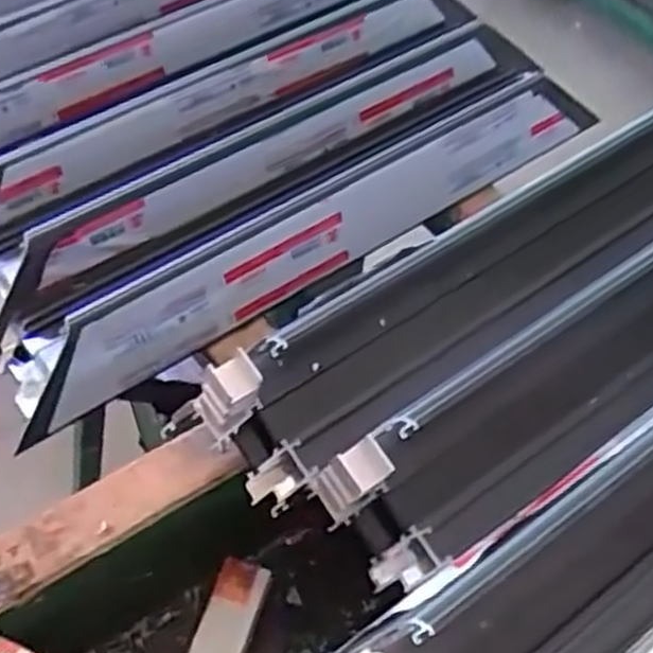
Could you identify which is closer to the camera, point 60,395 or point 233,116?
point 60,395

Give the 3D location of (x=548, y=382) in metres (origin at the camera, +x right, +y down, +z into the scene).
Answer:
(0.130, 0.032, 0.493)

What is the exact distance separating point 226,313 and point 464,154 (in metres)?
0.235

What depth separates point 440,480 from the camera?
0.457m

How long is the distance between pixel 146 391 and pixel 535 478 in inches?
16.64

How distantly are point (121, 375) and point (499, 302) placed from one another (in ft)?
0.862

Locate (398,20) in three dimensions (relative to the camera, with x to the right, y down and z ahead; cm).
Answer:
(6.5, -27.8, 76.4)

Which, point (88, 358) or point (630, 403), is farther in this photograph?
point (88, 358)

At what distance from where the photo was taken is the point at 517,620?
16.17 inches

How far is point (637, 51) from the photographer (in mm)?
1968

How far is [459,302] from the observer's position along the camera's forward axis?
0.529 meters

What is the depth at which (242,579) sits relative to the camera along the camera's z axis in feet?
1.842

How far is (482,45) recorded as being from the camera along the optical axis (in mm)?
731

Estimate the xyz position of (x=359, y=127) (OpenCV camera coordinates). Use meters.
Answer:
(0.028, -0.166, 0.700)

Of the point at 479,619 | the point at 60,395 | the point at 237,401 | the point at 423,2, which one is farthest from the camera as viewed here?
the point at 423,2

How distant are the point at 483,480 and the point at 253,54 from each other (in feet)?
1.411

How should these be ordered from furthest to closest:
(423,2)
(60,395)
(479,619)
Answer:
(423,2)
(60,395)
(479,619)

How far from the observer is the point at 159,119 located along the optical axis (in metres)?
0.667

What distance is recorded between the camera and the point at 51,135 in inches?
25.77

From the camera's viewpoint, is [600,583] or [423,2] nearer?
[600,583]

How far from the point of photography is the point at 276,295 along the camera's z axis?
63.2 centimetres

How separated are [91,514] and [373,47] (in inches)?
19.48

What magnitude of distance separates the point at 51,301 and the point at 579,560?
0.395 m
